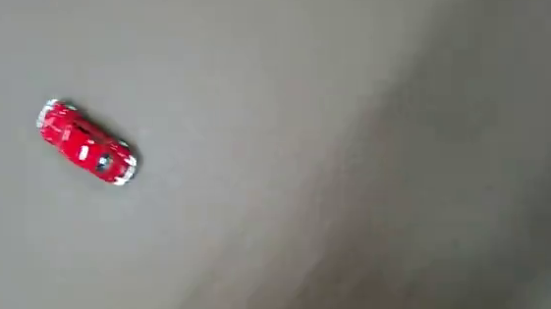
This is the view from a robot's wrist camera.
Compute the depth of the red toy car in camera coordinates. 40.1 centimeters.
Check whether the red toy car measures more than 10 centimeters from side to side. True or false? False.
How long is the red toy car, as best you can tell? 11.8 centimeters.
